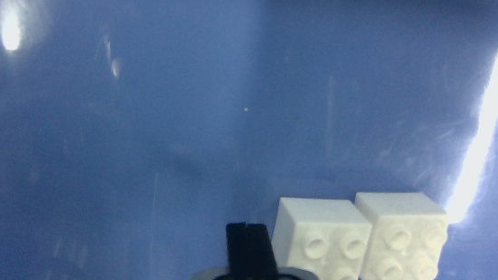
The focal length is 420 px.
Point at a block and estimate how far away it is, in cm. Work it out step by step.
Position in the image: (321, 234)
Endpoints: (274, 233), (365, 251)
Apparent size = sqrt((365 - 274)^2 + (251 - 233)^2) = 93 px
Actual size ≈ 3.6 cm
Depth = focal length * actual size / apparent size = 420 * 3.6 / 93 = 16.3 cm
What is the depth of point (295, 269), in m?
0.142
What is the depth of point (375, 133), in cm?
17.7
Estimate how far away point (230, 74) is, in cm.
15.9
